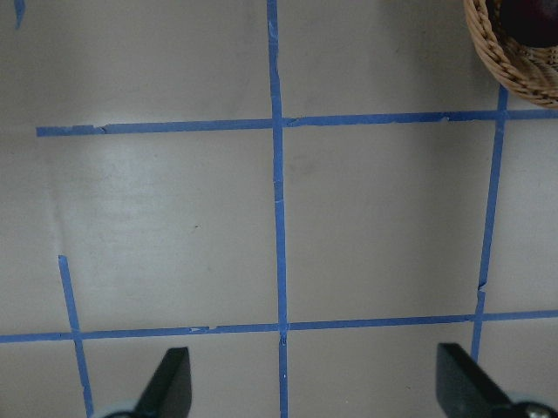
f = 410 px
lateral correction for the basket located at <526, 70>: right
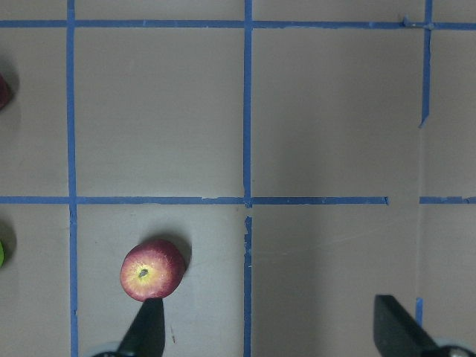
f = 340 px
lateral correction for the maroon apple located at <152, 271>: left
